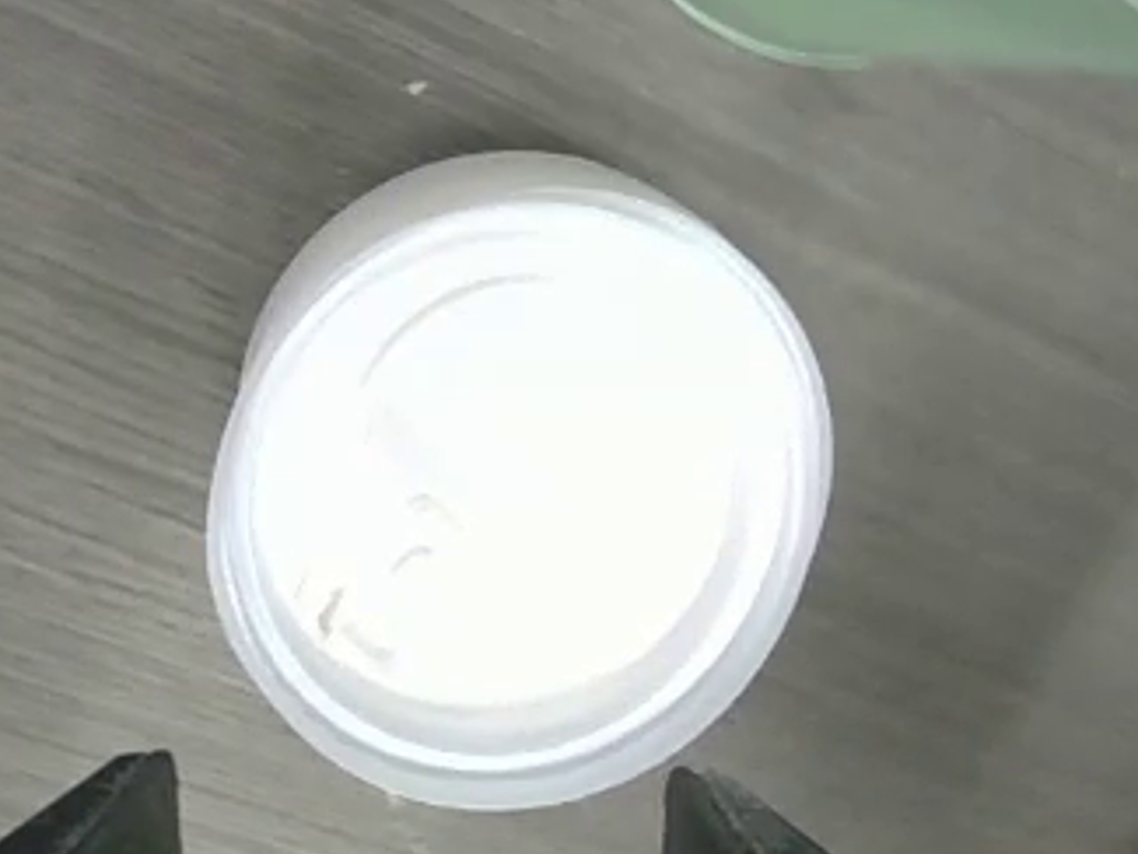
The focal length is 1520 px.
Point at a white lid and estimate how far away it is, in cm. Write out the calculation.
Pixel: (530, 439)
Endpoints: (430, 800), (611, 174)
Size in the image = √((611 − 430)² + (800 − 174)²) = 652 px
True size ≈ 9.7 cm
Depth = focal length × true size ÷ size in the image = 1520 × 9.7 ÷ 652 = 22.6 cm
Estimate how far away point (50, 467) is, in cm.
27.2
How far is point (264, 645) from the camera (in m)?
0.223
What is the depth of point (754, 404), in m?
0.229
